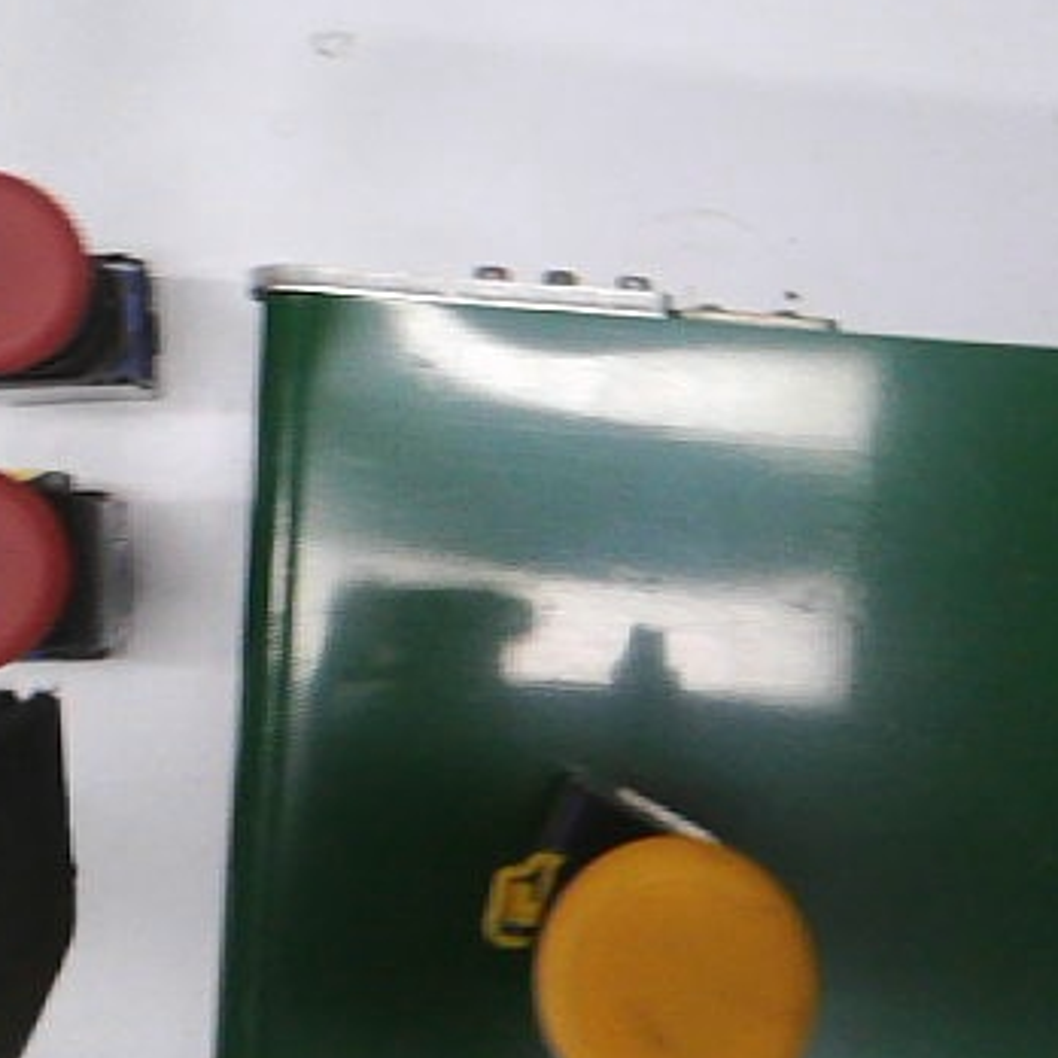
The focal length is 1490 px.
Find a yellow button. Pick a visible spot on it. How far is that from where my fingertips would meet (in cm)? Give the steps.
Where the fingertips would meet: pixel (587, 869), depth ≈ 11.6 cm
Yellow button: pixel (673, 953), depth ≈ 20.3 cm
Forward = object depth - fingertip depth = 20.3 - 11.6 = 8.7 cm
Right of the fingertips ≈ 1.1 cm
Down from the fingertips ≈ 3.6 cm
Distance = √(forward² + right² + down²) = √(8.7² + 1.1² + 3.6²) = 9.5 cm
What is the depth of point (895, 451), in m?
0.29
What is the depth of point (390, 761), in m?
0.27
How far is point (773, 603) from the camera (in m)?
0.28
